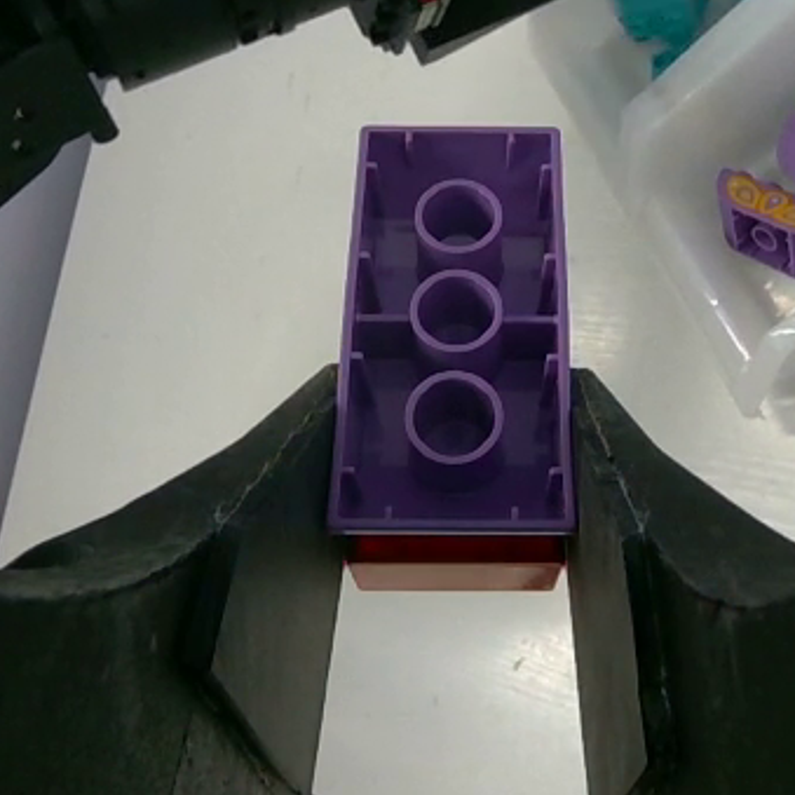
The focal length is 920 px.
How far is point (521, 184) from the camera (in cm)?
15.0
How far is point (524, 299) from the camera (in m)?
0.14
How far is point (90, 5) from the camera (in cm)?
30.0
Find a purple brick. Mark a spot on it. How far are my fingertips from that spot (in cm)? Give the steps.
Where the fingertips would meet: at (458, 389), depth ≈ 14.9 cm
Purple brick: at (451, 444), depth ≈ 13.2 cm
Forward = object depth - fingertip depth = 13.2 - 14.9 = -1.7 cm
Right of the fingertips ≈ 0.0 cm
Down from the fingertips ≈ 0.6 cm
Straight-line distance = √(forward² + right² + down²) = √((-1.7)² + 0.0² + 0.6²) = 1.8 cm
